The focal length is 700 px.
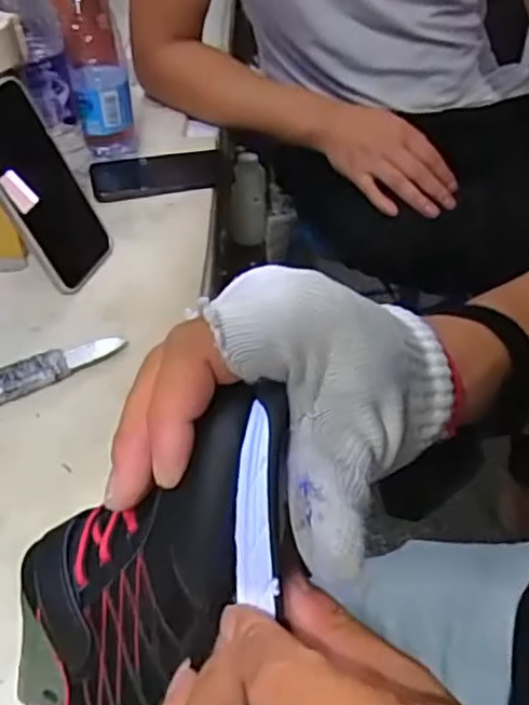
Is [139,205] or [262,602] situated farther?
[139,205]

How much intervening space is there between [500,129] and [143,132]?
0.49 m

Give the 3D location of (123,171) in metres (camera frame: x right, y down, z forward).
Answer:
(-0.148, -0.190, 0.724)

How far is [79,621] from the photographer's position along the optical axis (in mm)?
274

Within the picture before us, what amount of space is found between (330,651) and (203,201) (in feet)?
1.67

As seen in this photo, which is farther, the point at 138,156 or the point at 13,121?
the point at 138,156

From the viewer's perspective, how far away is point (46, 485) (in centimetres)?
43.2

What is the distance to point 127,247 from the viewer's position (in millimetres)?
614

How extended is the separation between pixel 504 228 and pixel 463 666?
55.5 centimetres

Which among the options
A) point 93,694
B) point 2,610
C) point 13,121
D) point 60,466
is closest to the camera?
point 93,694

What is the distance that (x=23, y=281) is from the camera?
0.59 metres

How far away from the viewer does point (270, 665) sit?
7.65 inches

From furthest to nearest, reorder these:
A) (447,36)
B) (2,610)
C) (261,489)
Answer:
(447,36)
(2,610)
(261,489)

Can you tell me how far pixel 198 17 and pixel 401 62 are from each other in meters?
0.26

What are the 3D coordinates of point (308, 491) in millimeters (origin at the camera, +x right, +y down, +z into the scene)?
(13, 42, 212)

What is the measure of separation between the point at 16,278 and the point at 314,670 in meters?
0.48

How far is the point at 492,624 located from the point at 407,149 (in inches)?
18.43

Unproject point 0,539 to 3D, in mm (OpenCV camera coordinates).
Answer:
(-155, 109, 405)

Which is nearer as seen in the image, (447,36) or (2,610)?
(2,610)

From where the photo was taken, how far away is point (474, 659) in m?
0.45

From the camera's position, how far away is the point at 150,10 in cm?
79.9

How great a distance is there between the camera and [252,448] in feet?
0.78

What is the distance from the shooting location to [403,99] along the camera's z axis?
920 mm
